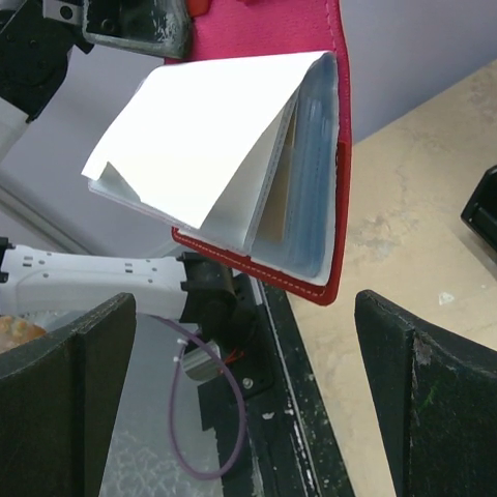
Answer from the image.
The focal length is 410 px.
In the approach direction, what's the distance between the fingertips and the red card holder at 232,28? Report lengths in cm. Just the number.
7.3
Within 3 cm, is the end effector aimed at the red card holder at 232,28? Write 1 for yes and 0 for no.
0
